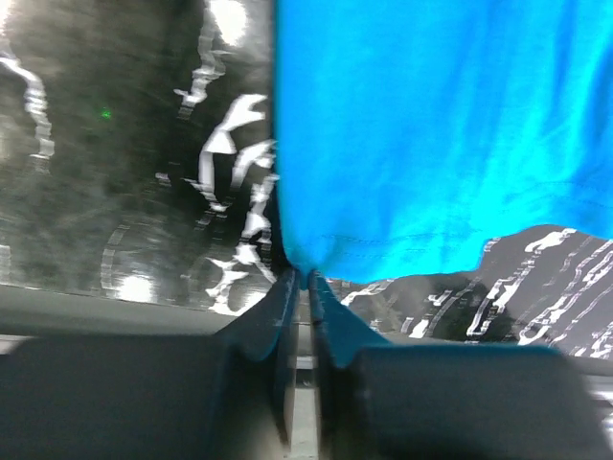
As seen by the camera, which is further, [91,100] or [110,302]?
[110,302]

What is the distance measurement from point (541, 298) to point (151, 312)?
0.22 meters

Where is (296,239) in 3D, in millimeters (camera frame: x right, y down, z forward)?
(-4, 2, 139)

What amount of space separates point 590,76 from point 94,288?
0.20m

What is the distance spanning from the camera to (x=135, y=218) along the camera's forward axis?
0.12 metres

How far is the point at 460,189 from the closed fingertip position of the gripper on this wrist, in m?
0.07

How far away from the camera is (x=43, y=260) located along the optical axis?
0.378 ft

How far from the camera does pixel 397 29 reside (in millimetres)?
110

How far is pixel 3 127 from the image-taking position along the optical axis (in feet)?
0.31

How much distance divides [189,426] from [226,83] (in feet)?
0.32

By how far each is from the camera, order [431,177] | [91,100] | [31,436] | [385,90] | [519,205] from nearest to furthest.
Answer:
[31,436] → [91,100] → [385,90] → [431,177] → [519,205]

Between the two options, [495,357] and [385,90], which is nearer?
[495,357]

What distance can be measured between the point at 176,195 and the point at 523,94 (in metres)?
0.13

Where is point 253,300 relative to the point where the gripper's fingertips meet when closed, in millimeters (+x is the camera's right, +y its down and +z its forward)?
(-20, 8, 3)

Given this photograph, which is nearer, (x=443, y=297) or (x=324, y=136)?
(x=324, y=136)

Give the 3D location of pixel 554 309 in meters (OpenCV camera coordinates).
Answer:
(0.162, 0.050, 0.243)

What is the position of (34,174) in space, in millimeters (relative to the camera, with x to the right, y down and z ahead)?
(-75, -16, 102)

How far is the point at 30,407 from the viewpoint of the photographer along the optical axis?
30mm

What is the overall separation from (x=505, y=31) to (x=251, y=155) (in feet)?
0.30

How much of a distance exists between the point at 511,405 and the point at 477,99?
0.412 ft

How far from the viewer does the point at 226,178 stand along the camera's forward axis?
12.0cm

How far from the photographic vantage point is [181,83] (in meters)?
0.10

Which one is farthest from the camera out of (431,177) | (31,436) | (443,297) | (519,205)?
(443,297)

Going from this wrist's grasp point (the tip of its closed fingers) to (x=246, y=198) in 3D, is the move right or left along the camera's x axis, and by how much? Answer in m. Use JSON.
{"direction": "left", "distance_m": 0.019}

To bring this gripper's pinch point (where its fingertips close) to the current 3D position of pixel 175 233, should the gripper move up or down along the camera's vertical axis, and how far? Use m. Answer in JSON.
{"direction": "up", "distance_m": 0.019}

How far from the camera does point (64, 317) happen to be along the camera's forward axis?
0.425 feet

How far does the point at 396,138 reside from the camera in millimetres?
129
